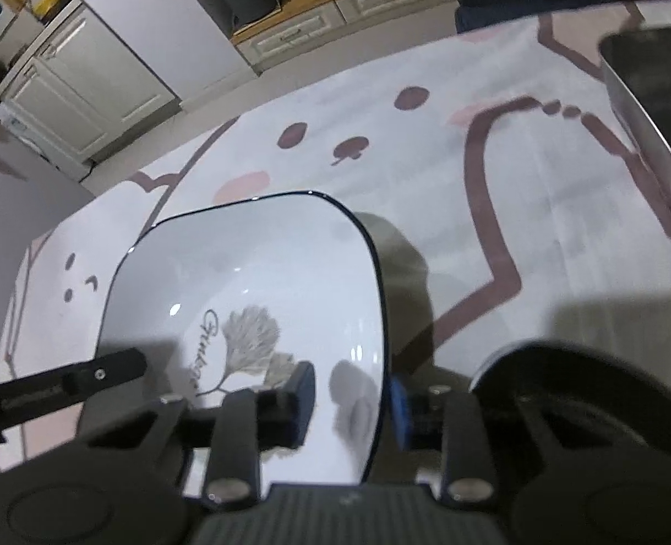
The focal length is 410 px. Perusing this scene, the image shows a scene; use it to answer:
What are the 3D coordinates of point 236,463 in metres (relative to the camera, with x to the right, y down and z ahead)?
(-0.017, 0.032, 0.062)

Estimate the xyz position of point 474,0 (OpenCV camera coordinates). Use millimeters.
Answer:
(348, -696, 833)

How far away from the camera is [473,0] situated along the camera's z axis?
0.833m

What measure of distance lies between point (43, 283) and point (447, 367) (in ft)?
1.858

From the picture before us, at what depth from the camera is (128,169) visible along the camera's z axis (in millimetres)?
2085

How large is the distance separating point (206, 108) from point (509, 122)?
2.016m

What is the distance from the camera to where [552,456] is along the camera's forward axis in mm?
59

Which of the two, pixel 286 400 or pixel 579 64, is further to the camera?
pixel 579 64

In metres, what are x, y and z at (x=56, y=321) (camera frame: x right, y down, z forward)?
(-0.354, 0.060, 0.429)

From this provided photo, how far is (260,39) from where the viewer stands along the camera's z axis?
1739 millimetres

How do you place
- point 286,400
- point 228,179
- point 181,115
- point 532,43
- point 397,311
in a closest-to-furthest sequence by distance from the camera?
point 286,400 → point 397,311 → point 532,43 → point 228,179 → point 181,115

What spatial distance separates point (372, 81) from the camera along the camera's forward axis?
0.353 m

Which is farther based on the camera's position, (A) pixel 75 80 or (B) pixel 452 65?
(A) pixel 75 80

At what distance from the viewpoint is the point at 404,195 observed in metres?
0.285

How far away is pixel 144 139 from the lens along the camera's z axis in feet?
7.096

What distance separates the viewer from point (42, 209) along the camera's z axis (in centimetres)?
76.1

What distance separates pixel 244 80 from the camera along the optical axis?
1924mm

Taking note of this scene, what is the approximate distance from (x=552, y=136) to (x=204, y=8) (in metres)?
1.867

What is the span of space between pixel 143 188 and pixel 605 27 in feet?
1.742

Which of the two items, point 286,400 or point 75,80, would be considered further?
point 75,80

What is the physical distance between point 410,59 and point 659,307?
0.300m

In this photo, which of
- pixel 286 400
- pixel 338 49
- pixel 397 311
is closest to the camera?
pixel 286 400

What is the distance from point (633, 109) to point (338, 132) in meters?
0.238
